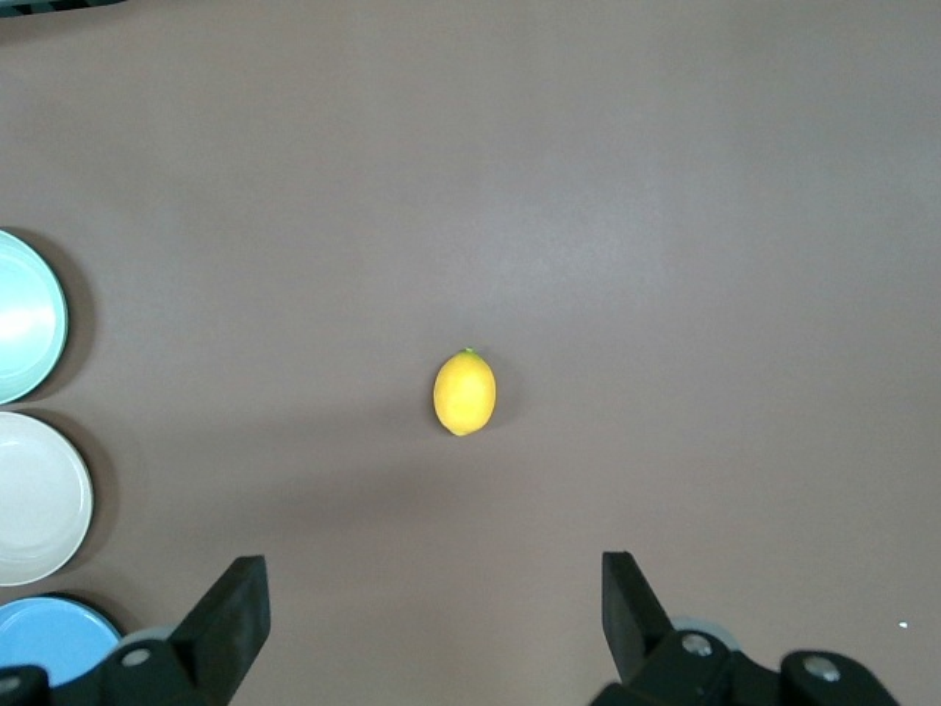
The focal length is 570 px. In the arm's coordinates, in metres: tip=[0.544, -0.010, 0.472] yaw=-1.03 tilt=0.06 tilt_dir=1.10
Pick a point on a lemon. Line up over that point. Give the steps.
Lemon: pixel (465, 383)
Going straight down, the gripper lands at: (473, 388)
Offset right in the image ≈ -0.009 m
Offset up in the image ≈ 0.005 m
Image right, in the arm's axes = (cos(yaw), sin(yaw)) = (cos(-1.03), sin(-1.03)) = (0.515, -0.857)
Image up, in the arm's axes = (-sin(yaw), cos(yaw)) = (0.857, 0.515)
Move = offset right × image right + offset up × image up = -0.009 × (0.515, -0.857) + 0.005 × (0.857, 0.515) = (0.000, 0.010) m
Target = tip + move = (0.544, -0.010) + (0.000, 0.010) = (0.544, 0.000) m
Length of the move = √(0.000² + 0.010²) = 0.010 m
Lined up before the move (within 0.02 m)? 0.010 < 0.02, so yes
